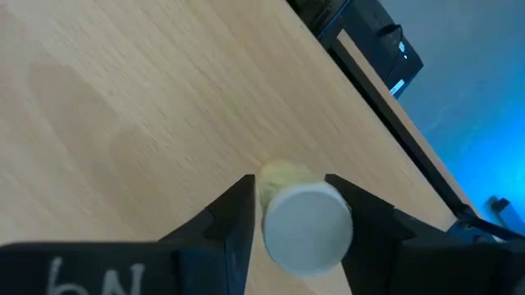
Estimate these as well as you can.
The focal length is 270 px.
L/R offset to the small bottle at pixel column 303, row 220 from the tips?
Right: 0.001 m
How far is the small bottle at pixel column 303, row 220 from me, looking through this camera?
0.074 m
